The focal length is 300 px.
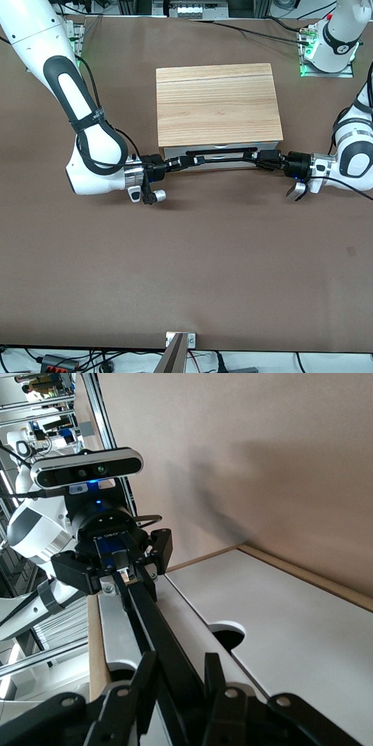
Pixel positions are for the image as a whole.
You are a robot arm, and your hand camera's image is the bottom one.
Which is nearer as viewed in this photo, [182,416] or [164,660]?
[164,660]

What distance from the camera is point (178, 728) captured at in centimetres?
13.2

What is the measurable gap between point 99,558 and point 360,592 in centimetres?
22.7

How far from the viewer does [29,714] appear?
106 mm

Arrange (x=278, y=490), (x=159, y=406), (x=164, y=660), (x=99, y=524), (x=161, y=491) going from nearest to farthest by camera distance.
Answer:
(x=164, y=660)
(x=278, y=490)
(x=99, y=524)
(x=159, y=406)
(x=161, y=491)

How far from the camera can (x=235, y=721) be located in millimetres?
95

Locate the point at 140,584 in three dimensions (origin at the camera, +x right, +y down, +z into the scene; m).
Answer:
(-0.037, 0.021, 0.246)

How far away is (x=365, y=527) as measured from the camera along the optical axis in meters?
0.201

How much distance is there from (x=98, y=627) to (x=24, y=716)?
157 mm

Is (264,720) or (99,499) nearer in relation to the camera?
(264,720)

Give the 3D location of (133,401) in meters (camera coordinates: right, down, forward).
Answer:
(-0.123, -0.367, 0.702)

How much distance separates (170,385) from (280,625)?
40.9cm

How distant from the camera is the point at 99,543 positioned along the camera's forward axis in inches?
11.72

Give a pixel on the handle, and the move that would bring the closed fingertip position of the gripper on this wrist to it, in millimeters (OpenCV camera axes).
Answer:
[148, 613], offset (-24, -24, 38)

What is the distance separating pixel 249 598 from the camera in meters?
0.258

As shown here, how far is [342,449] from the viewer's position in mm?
198

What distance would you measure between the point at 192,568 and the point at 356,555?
0.600ft

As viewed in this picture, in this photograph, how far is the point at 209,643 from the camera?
0.207 metres
